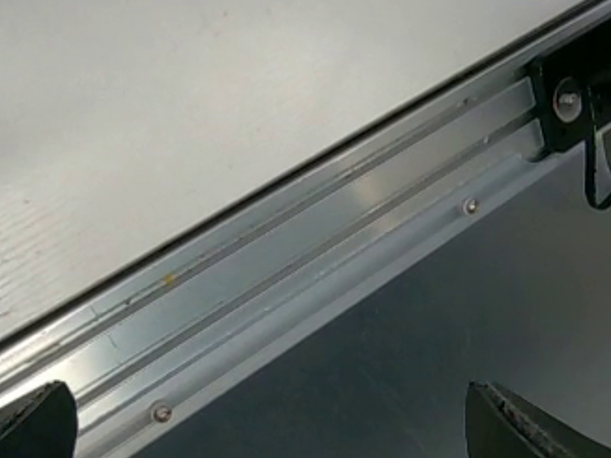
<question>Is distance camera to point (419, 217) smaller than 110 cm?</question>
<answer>yes</answer>
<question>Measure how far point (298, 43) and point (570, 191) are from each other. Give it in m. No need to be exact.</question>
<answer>Roughly 0.25 m.</answer>
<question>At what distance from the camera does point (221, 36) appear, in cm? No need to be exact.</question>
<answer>It's roughly 39 cm from the lens.</answer>
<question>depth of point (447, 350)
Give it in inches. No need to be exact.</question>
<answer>Somewhere near 20 in.</answer>
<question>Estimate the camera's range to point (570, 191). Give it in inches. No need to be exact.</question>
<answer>The camera is 22 in from point (570, 191).</answer>
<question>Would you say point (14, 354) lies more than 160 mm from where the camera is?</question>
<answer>yes</answer>
